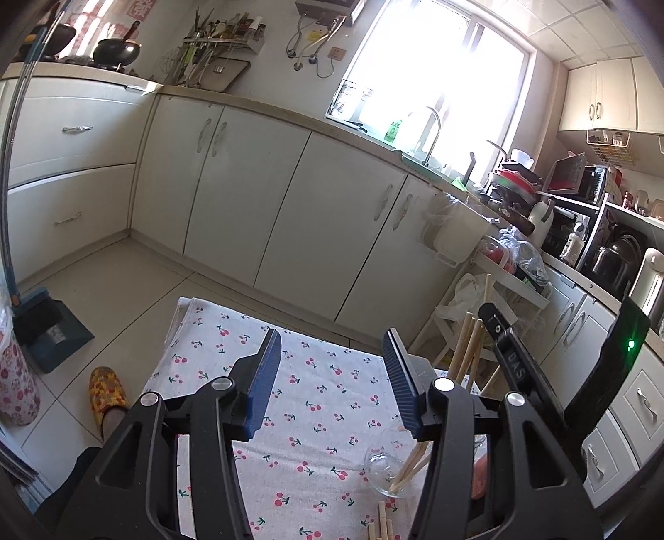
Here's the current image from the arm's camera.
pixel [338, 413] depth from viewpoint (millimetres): 268
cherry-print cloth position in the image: [316, 399]
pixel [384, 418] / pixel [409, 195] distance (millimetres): 760
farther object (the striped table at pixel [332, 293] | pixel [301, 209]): can't see any striped table
